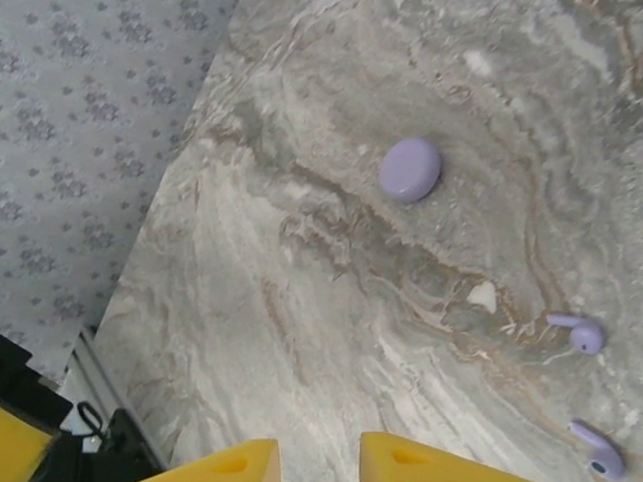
Suppose a light puff of air blows the lilac earbud at pixel (586, 334) slightly toward the camera's right. Do the lilac earbud at pixel (586, 334) and the lilac round disc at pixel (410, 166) end up further apart or closer together?
Further apart
From the camera's view, which side of the lilac round disc faces away from the lilac earbud at pixel (586, 334), right or left, so a sideways reach there won't hit the lilac earbud at pixel (586, 334)?
Left
